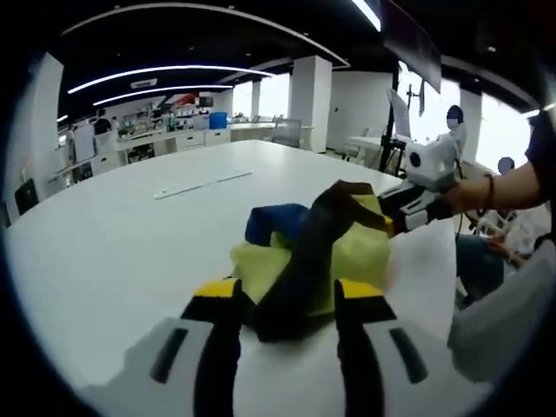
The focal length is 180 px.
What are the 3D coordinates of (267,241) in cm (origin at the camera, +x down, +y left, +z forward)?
(4.5, 2.3, 21.8)

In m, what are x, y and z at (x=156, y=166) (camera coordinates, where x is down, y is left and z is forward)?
(-0.155, 0.535, 0.612)

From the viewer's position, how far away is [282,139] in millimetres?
2831

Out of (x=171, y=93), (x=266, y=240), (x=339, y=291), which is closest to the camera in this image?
(x=339, y=291)

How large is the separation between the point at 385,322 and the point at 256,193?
1.264ft

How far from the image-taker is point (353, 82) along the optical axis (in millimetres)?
4178

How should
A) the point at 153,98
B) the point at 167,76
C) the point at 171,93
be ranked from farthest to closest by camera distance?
the point at 171,93, the point at 153,98, the point at 167,76

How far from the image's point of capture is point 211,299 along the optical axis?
8.9 cm

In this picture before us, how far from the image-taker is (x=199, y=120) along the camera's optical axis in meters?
2.462

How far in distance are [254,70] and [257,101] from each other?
129.5 centimetres

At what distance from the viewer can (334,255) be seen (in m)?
0.159

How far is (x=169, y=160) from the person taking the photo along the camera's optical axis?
2.260 feet

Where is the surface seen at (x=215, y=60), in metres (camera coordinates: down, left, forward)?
(-4.076, 1.997, 3.748)

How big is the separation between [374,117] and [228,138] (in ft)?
12.763

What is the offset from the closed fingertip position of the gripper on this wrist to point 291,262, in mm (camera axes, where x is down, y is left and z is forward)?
(2, -7, 33)

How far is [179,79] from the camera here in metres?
4.389

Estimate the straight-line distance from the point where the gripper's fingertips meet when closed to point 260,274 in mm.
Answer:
58

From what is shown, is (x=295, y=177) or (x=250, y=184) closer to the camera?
(x=250, y=184)

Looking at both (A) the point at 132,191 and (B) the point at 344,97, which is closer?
(A) the point at 132,191

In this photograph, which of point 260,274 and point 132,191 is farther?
point 132,191

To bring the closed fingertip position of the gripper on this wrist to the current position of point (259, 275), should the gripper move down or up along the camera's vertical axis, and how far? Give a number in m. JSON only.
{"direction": "down", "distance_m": 0.021}

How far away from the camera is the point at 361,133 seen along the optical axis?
177.73 inches

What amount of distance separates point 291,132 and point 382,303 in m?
2.973

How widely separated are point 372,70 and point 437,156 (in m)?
5.488

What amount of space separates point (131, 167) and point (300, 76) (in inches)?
183.50

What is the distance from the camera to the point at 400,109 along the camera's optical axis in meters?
0.718

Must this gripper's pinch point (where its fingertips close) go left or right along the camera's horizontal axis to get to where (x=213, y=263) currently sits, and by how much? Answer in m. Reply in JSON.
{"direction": "left", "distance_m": 0.094}
